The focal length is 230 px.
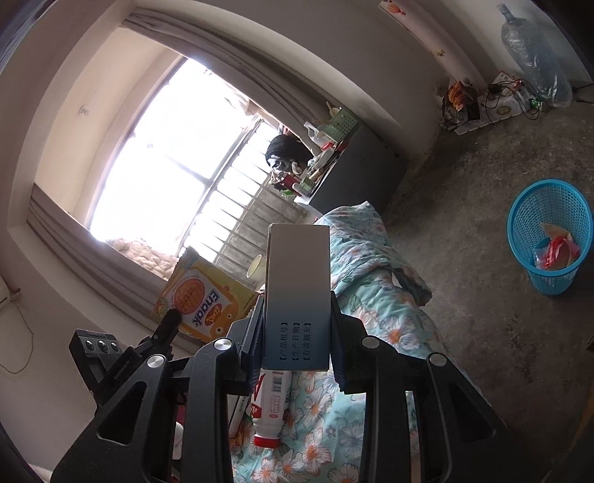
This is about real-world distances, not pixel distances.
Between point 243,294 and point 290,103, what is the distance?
4.684 ft

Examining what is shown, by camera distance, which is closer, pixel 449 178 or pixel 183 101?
pixel 449 178

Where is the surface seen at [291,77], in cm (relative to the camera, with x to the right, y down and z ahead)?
(-1.6, -109.2, 119.2)

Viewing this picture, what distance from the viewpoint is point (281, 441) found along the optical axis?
265mm

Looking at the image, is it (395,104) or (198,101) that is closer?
(395,104)

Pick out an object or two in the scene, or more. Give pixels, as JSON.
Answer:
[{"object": "round blue plastic mesh basket", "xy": [520, 238]}]

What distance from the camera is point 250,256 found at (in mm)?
2655

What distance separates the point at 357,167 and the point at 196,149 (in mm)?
2021

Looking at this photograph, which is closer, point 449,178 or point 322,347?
point 322,347

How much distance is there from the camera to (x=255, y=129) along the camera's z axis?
2.251m

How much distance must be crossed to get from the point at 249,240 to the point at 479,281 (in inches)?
91.72

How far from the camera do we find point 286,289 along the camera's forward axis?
10.1 cm

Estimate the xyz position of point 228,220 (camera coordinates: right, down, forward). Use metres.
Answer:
(-0.735, -0.285, 2.486)

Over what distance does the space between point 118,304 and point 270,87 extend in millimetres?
1869

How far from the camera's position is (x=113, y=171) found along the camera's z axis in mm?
2173

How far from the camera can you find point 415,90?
1.002 m

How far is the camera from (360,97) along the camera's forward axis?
1.062 metres

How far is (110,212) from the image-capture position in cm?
226.4
